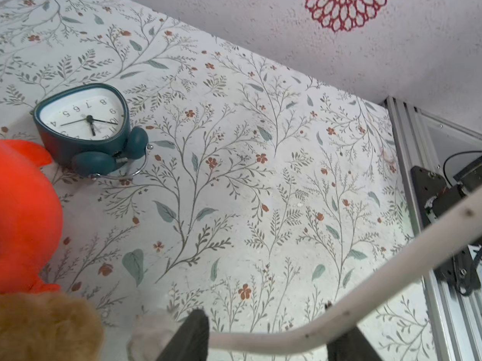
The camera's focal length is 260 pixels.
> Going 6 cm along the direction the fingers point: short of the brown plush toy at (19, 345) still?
no
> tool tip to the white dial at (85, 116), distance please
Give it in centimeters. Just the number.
28.6
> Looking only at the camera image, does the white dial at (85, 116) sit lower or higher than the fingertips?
higher
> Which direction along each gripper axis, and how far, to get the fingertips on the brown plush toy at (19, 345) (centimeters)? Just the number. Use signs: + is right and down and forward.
-15.5, 7.1, 3.4
